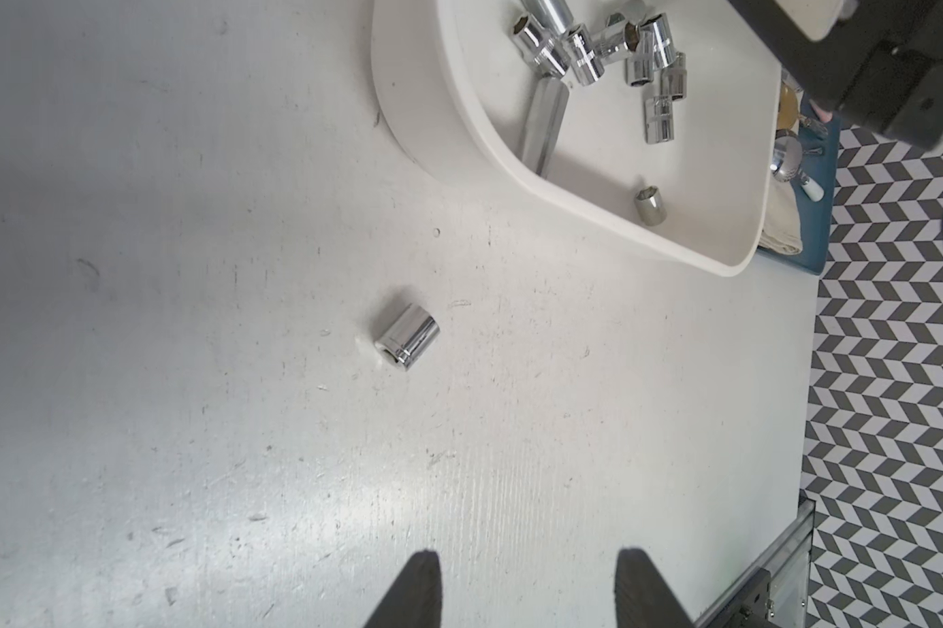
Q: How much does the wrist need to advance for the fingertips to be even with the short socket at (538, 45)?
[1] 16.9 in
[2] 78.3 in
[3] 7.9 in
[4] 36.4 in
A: [3]
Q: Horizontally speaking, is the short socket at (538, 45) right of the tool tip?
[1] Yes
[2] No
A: [1]
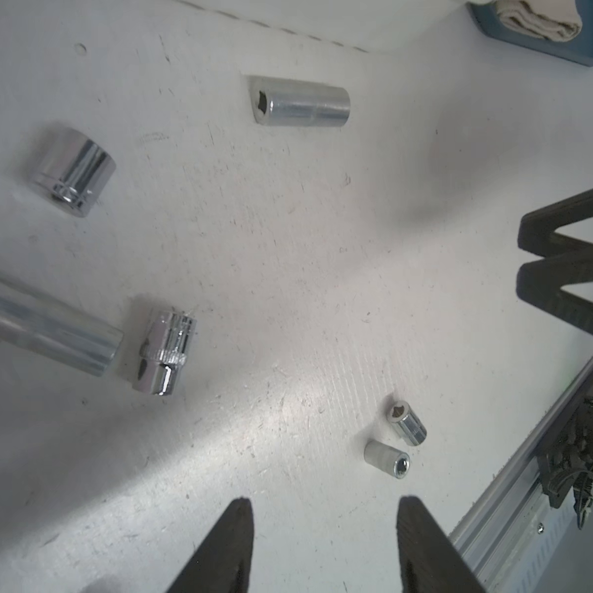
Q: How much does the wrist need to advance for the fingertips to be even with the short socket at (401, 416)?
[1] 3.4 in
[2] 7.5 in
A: [1]
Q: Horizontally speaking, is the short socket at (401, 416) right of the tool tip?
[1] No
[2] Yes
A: [2]
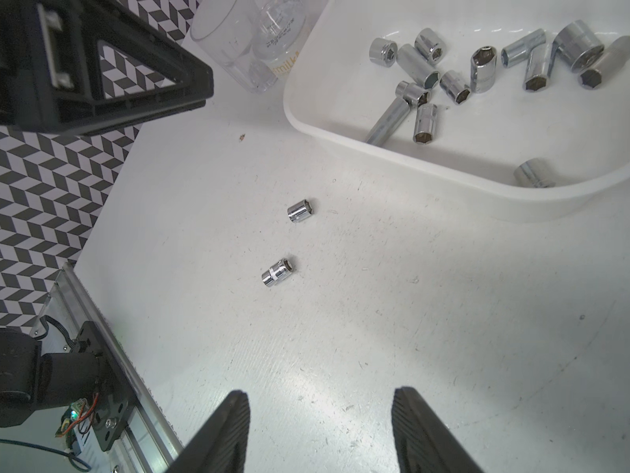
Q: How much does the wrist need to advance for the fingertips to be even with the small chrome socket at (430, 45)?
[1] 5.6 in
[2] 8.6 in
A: [2]
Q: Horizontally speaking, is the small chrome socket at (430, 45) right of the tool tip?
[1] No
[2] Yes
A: [2]
